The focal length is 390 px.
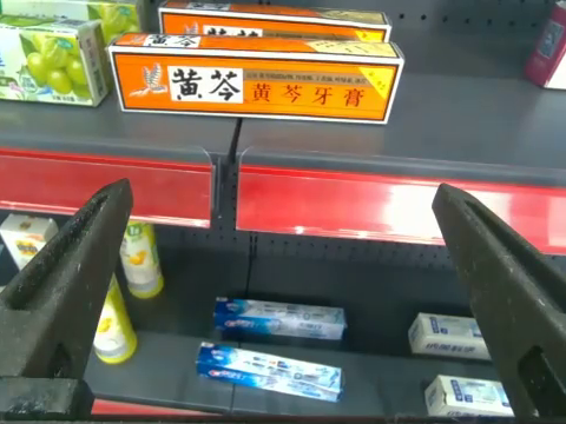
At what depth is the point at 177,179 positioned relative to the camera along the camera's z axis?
0.228 metres

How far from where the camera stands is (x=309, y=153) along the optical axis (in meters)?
0.233

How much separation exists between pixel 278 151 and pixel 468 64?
251mm

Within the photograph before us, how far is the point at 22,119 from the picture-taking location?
242 mm

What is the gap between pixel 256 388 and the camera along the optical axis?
537 mm

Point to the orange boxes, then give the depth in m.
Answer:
[255,80], 0.251 m

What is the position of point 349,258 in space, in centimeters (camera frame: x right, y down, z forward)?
(12.0, 8.5, 71.4)

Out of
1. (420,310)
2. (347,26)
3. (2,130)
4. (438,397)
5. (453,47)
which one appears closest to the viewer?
(2,130)

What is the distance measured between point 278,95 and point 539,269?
0.198 metres

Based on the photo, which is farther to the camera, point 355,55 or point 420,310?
point 420,310

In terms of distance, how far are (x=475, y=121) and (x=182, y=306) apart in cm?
49.4

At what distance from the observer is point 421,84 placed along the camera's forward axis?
328 mm

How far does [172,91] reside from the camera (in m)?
0.255

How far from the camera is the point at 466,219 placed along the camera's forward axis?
0.362 feet

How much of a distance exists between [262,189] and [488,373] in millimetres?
545

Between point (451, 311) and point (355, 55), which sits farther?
point (451, 311)

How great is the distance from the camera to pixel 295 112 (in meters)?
0.264

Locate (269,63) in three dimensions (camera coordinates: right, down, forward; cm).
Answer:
(-0.9, -9.4, 24.5)
